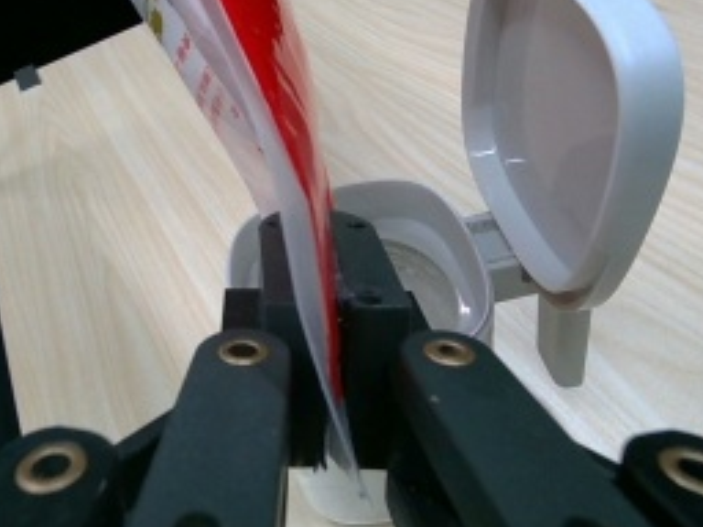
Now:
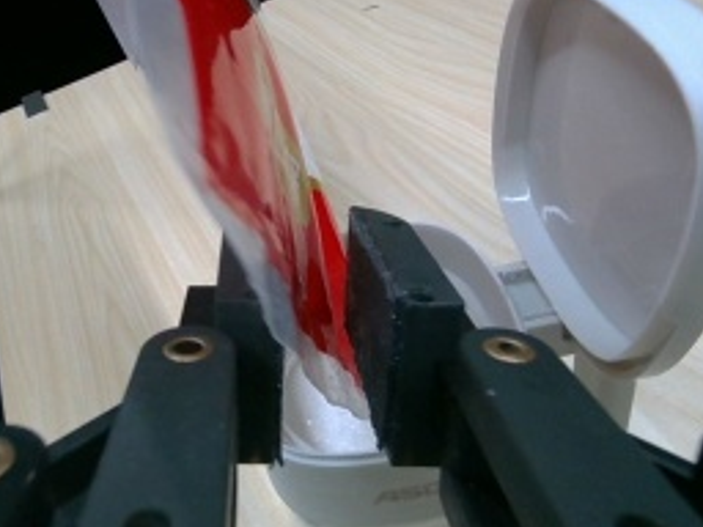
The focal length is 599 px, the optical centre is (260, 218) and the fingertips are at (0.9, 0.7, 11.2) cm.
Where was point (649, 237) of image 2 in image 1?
[592, 184]
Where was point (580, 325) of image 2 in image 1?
[537, 265]
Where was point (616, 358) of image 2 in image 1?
[563, 289]
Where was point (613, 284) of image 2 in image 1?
[564, 227]
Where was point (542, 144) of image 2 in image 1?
[505, 104]
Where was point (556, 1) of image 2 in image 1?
out of view
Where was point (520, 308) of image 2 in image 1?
[484, 253]
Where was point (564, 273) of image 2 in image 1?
[523, 219]
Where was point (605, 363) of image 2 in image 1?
[555, 296]
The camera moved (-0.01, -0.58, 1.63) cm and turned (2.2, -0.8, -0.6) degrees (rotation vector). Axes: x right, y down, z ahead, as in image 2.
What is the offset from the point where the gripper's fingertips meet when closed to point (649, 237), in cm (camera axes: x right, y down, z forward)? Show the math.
In image 1: (592, 184)
Lens distortion: small
With the camera's turn undone = (592, 184) rotated by (-2.2, 0.8, 0.6) degrees = (603, 210)
Shift in x = 603 - 649 = -46 px
Pixels from centre = 603 - 260 = 343 px
Depth = (focal length * move right - pixels from centre * move ahead) / shift = (599 * (-0.01) - 343 * 1.63) / (-46) = (-5.99 - 559.09) / (-46) = -565.08 / (-46) = 12.3 cm
Right of the camera = (x - centre x) * depth / focal length = (649 - 260) * 12.3 / 599 = 8.0 cm
Down from the camera = (y - centre y) * depth / focal length = (237 - 218) * 12.3 / 599 = 0.4 cm
From the fingertips = (right, down, depth) - fingertips = (8.0, 0.4, 12.3) - (0.9, 0.7, 11.2) = (7.1, -0.3, 1.1) cm
Is that point where the fingertips would close? no
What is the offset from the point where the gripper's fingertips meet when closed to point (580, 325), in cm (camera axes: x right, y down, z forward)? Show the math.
In image 1: (537, 265)
Lens distortion: small
With the camera's turn undone = (537, 265) rotated by (-2.2, 0.8, 0.6) degrees = (548, 292)
Shift in y = 292 - 325 = -33 px
Pixels from centre = 292 - 218 = 74 px
Depth = (focal length * move down - pixels from centre * move ahead) / shift = (599 * (-0.58) - 74 * 1.63) / (-33) = (-347.42 - 120.62) / (-33) = -468.04 / (-33) = 14.2 cm
Right of the camera = (x - centre x) * depth / focal length = (580 - 260) * 14.2 / 599 = 7.6 cm
Down from the camera = (y - centre y) * depth / focal length = (325 - 218) * 14.2 / 599 = 2.5 cm
From the fingertips = (right, down, depth) - fingertips = (7.6, 2.5, 14.2) - (0.9, 0.7, 11.2) = (6.7, 1.8, 3.0) cm
Is that point where the fingertips would close? no
